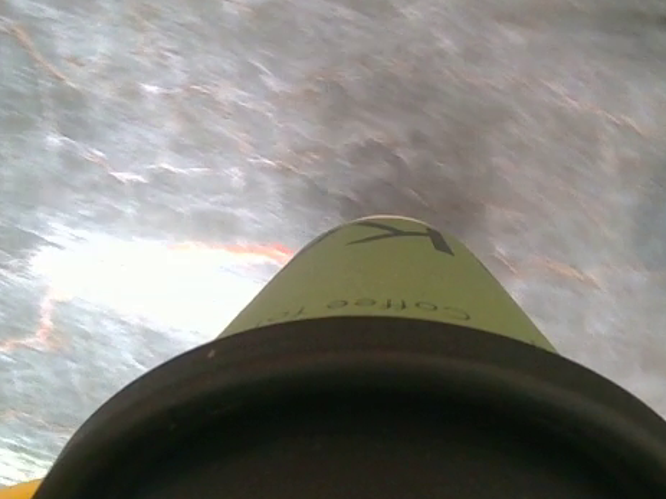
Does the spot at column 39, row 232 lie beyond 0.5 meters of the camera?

nope

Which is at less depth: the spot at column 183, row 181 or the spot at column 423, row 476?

the spot at column 423, row 476

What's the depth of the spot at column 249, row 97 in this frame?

0.191 meters

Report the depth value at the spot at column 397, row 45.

0.183 meters

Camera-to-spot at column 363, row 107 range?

0.189 meters

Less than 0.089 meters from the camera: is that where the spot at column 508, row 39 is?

nope

